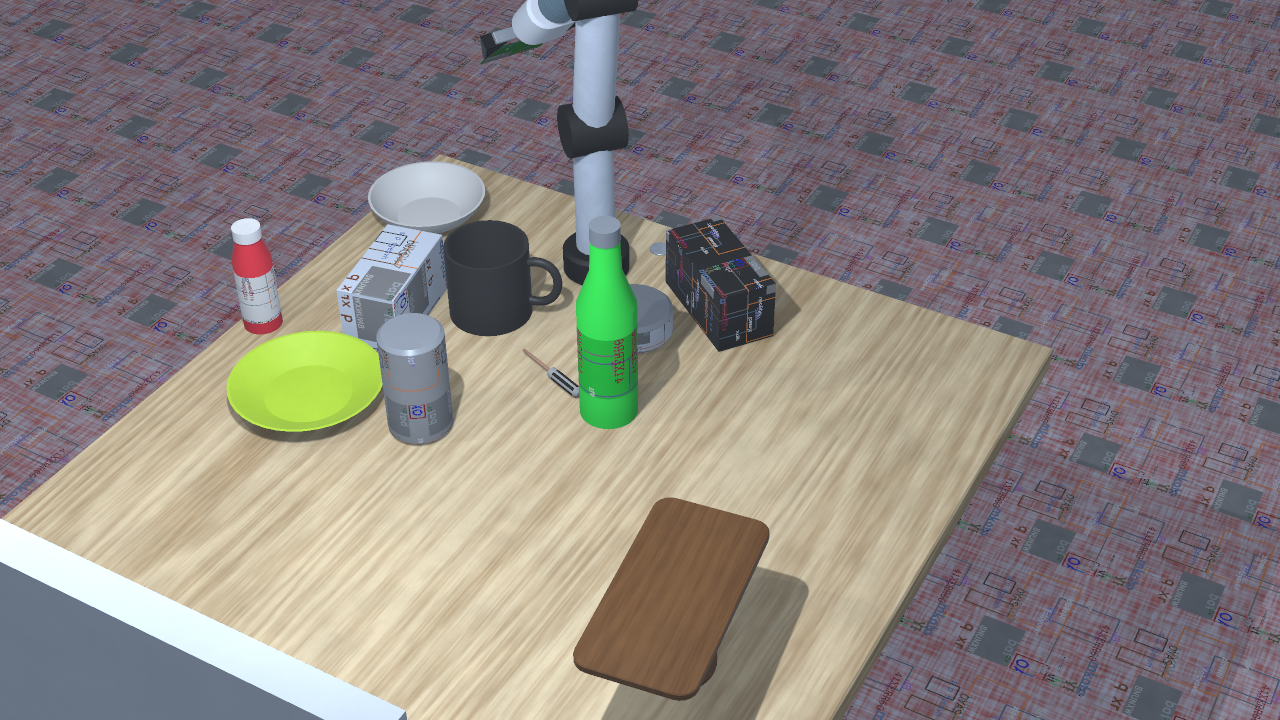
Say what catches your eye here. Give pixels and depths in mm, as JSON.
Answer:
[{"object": "screwdriver", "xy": [558, 377], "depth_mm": 1770}, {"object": "bottle", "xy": [255, 278], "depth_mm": 1801}]

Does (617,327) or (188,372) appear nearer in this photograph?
(617,327)

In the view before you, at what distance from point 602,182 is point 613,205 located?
42 millimetres

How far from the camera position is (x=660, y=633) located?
1395 mm

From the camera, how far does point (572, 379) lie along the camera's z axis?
178.6cm

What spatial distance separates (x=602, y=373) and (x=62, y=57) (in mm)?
2389

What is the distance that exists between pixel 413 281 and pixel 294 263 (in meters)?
1.306

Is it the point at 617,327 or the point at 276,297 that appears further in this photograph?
the point at 276,297

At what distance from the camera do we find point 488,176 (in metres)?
2.085

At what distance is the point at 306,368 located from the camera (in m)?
1.797

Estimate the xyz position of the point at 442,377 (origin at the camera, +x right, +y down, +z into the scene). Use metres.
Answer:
(-0.194, 0.017, 1.672)

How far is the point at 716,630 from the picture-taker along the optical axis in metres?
1.397

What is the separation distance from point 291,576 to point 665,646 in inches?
15.41

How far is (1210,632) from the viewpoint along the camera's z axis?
7.781 feet

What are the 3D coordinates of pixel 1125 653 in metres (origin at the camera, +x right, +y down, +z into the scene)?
(0.668, 0.404, 2.343)

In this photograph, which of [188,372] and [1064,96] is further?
[1064,96]

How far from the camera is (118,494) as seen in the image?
1656 mm

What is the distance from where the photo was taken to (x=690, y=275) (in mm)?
1836
